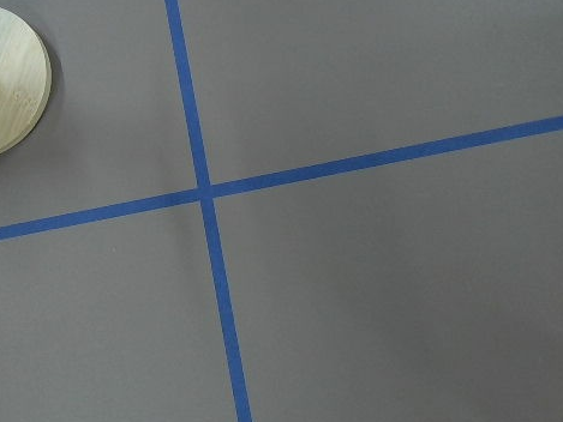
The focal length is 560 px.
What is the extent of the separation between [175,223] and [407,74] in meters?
0.205

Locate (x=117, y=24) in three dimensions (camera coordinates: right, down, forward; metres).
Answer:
(-0.130, -0.148, 0.430)

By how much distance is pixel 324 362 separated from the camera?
40.3 cm

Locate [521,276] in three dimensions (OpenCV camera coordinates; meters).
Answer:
(0.167, 0.045, 0.404)

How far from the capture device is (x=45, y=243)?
41.6cm

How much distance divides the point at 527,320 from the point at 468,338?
1.65 inches

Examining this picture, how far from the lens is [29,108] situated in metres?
0.414

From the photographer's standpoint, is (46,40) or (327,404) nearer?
(327,404)

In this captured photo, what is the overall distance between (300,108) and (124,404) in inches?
9.98

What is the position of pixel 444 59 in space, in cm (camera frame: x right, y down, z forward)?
(12.1, -11.3, 42.0)

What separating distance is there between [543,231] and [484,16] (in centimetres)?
16.4

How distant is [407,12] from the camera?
0.424 metres

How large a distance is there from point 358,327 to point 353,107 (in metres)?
0.161

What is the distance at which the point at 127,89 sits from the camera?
0.425 metres

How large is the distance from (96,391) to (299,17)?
1.046 feet

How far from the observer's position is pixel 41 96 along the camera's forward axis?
41.5 centimetres

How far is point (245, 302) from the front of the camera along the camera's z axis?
408 millimetres

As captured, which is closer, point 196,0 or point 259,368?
point 259,368

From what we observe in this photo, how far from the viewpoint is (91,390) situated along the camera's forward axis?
1.329 feet

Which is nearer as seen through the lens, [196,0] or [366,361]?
[366,361]

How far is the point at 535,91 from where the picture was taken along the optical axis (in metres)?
0.416
